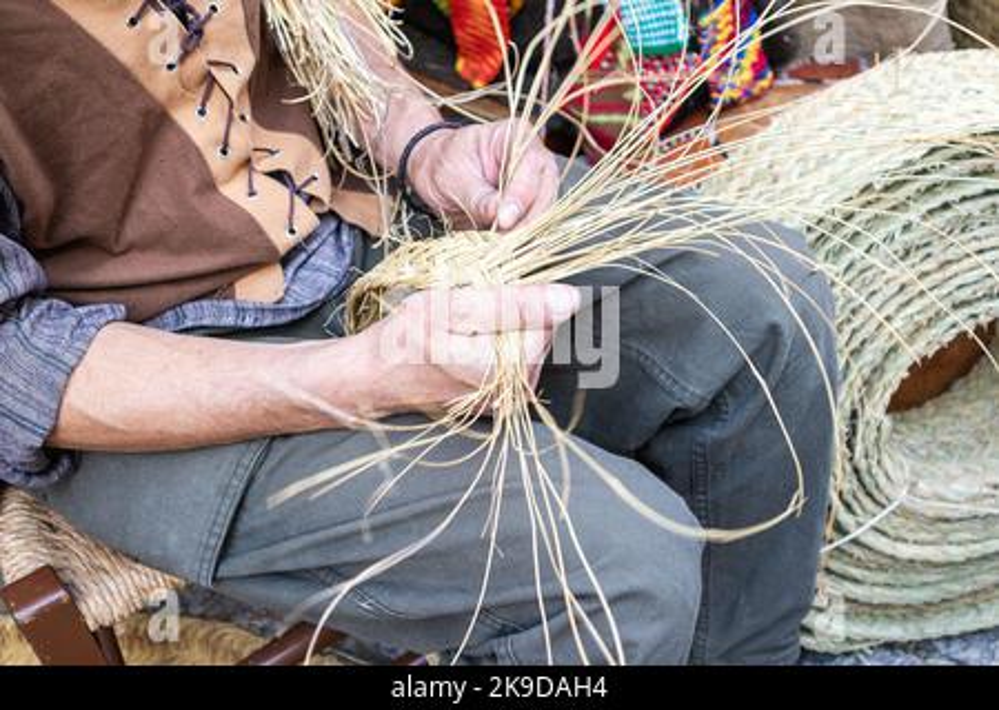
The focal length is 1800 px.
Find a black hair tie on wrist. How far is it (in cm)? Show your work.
Position in the image: (405, 163)
Edge pixels: (407, 203), (440, 120)
Size in the image = √((440 − 407)² + (203 − 120)²) = 89 px
True size ≈ 6.0 cm
Depth = focal length × true size / size in the image = 1800 × 6.0 / 89 = 121.3 cm
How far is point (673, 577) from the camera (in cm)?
102.3
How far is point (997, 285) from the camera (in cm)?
130.4
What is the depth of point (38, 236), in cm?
103.9
